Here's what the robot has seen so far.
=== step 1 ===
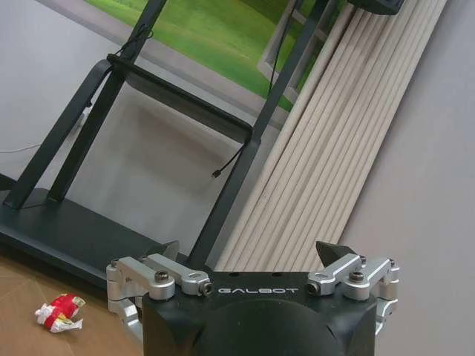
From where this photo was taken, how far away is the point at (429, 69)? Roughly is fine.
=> 108 cm.
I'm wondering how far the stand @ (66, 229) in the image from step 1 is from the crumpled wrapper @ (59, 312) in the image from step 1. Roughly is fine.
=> 32 cm.
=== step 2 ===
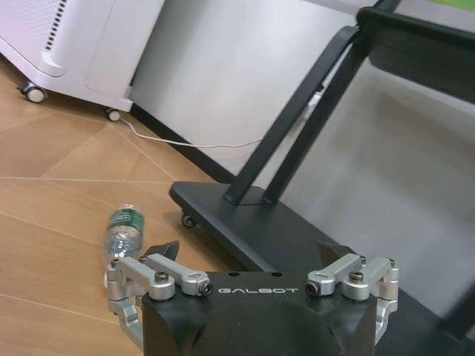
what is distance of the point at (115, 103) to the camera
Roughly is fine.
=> 107 cm.
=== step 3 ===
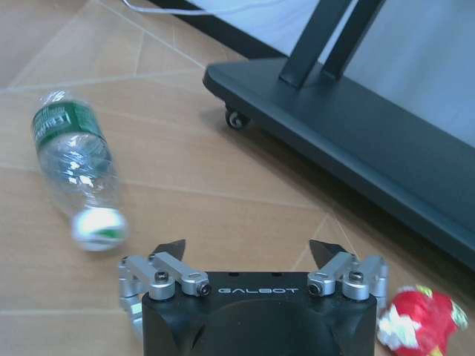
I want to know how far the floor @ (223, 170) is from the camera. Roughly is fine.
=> 39 cm.
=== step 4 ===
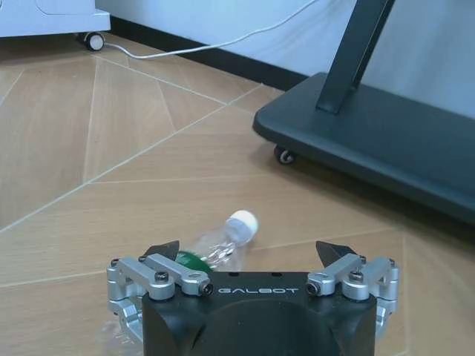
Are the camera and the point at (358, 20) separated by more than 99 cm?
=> No.
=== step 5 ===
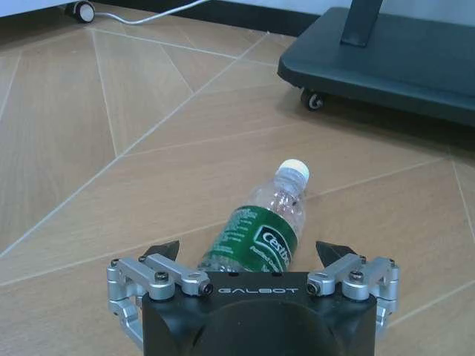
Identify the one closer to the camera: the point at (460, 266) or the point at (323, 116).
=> The point at (460, 266).
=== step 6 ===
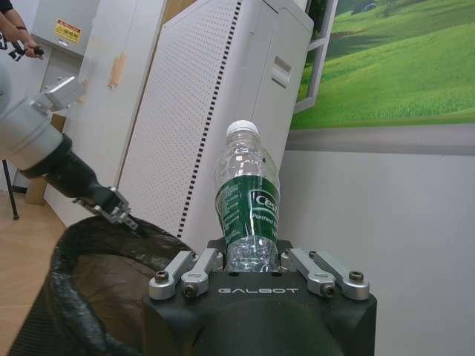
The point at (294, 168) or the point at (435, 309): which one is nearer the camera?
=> The point at (435, 309).
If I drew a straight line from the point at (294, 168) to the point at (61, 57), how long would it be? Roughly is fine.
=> 239 cm.
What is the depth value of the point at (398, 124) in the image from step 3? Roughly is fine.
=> 53 cm.
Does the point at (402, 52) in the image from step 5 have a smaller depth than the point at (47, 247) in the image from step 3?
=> No.
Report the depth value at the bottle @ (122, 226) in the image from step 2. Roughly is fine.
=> 45 cm.
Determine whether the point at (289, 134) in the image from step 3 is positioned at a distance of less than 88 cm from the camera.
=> Yes.
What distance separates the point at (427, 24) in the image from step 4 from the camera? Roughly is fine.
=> 64 cm.
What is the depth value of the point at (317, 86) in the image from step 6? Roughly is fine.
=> 113 cm.
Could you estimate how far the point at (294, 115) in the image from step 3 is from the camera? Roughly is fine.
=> 39 cm.
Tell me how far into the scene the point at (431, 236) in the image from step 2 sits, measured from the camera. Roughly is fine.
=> 76 cm.
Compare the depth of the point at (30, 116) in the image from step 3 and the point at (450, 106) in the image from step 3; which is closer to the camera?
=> The point at (30, 116) in the image from step 3.
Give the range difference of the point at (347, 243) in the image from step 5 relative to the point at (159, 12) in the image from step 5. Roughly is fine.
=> -60 cm.
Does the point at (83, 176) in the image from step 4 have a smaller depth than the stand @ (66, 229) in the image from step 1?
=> Yes.
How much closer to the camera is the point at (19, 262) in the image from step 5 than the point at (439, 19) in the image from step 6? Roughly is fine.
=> 60 cm.
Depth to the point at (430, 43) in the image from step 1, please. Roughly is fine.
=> 115 cm.
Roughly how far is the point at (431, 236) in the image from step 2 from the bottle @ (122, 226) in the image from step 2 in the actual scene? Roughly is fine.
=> 77 cm.
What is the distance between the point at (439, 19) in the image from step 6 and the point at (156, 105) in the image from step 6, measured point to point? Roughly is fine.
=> 91 cm.
